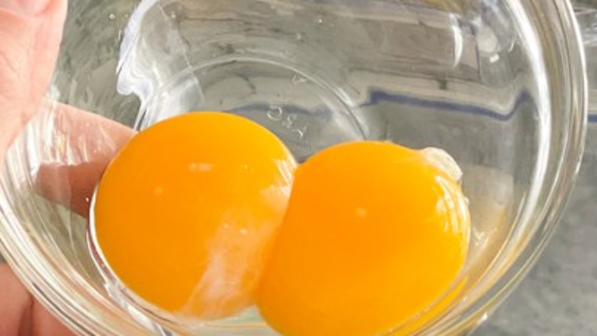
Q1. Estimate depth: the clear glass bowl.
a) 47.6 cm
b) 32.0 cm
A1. a)

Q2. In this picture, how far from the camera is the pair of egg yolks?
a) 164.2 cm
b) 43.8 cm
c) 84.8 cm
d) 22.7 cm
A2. b)

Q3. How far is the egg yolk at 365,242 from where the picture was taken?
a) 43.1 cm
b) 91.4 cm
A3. a)

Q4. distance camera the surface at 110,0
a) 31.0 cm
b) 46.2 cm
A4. b)

